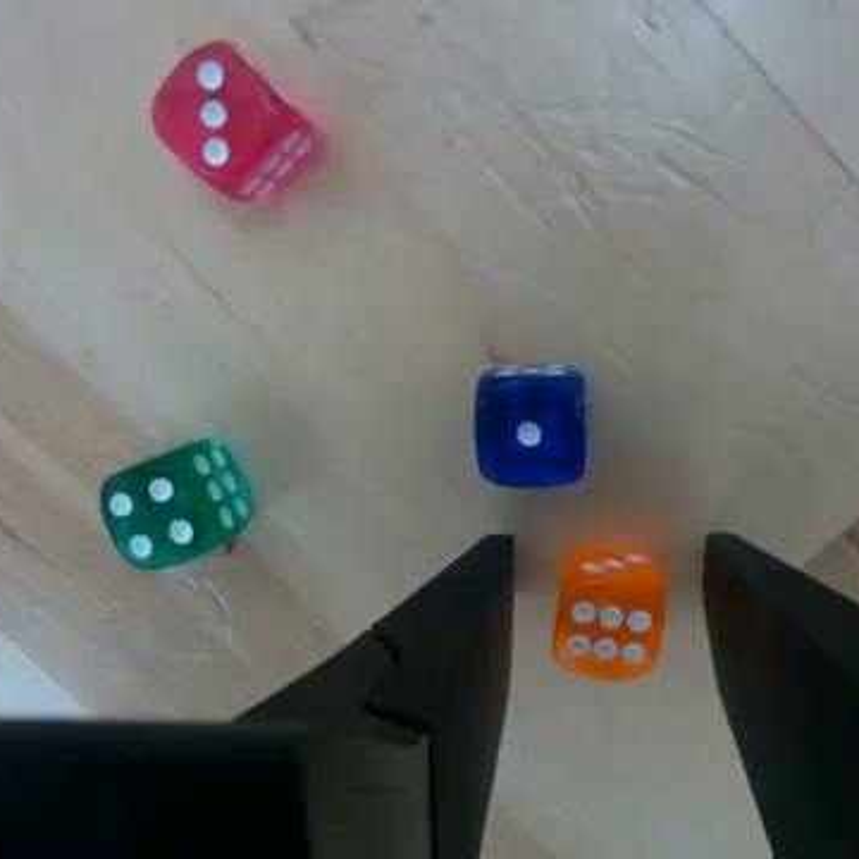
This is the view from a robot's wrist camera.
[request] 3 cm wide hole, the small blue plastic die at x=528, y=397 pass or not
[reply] Yes.
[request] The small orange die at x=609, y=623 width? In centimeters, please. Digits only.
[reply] 1.3
